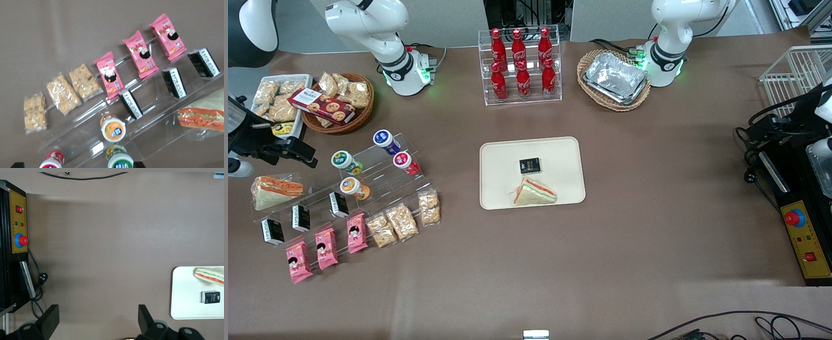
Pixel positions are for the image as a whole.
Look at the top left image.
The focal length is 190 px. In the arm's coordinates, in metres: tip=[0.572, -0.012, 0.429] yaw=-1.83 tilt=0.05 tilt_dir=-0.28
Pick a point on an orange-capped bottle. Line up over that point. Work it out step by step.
Orange-capped bottle: pixel (113, 128)
Going straight down, the gripper lands at: (89, 106)
Error right in the image ≈ 0.055 m
Error up in the image ≈ -0.035 m
Image right, in the arm's axes = (cos(yaw), sin(yaw)) = (cos(-1.83), sin(-1.83)) = (-0.256, -0.967)
Image up, in the arm's axes = (-sin(yaw), cos(yaw)) = (0.967, -0.256)
Move = error right * image right + error up * image up = 0.055 * (-0.256, -0.967) + (-0.035) * (0.967, -0.256) = (-0.048, -0.044) m
Goal = tip + move = (0.572, -0.012) + (-0.048, -0.044) = (0.524, -0.056) m
Length of the move = sqrt((-0.048)^2 + (-0.044)^2) = 0.065 m
Lined up already (within 0.02 m)? 0.065 >= 0.02, so no
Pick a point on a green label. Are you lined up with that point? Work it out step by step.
Green label: pixel (121, 165)
Going straight down, the gripper lands at: (89, 106)
Error right in the image ≈ 0.066 m
Error up in the image ≈ -0.097 m
Image right, in the arm's axes = (cos(yaw), sin(yaw)) = (cos(-1.83), sin(-1.83)) = (-0.256, -0.967)
Image up, in the arm's axes = (-sin(yaw), cos(yaw)) = (0.967, -0.256)
Move = error right * image right + error up * image up = 0.066 * (-0.256, -0.967) + (-0.097) * (0.967, -0.256) = (-0.111, -0.039) m
Goal = tip + move = (0.572, -0.012) + (-0.111, -0.039) = (0.461, -0.051) m
Length of the move = sqrt((-0.111)^2 + (-0.039)^2) = 0.118 m
Lined up (within 0.02 m)? 0.118 >= 0.02, so no
